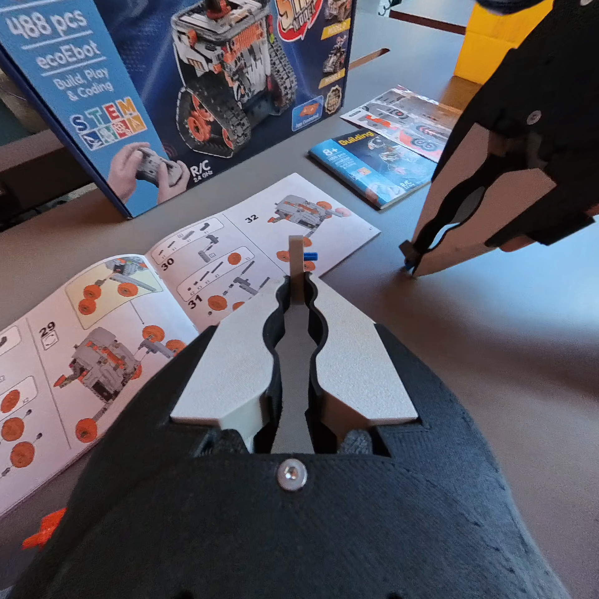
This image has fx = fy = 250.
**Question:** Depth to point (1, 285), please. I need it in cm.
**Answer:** The camera is 21.8 centimeters from point (1, 285).

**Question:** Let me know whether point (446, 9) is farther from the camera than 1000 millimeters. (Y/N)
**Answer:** N

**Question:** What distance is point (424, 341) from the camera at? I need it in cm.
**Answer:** That's 18.6 centimeters.

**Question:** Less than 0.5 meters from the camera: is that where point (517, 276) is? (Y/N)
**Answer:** Y

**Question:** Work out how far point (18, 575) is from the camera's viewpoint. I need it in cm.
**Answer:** I'd estimate 12.8 centimeters.

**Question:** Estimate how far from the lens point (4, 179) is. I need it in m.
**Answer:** 0.295 meters or so.

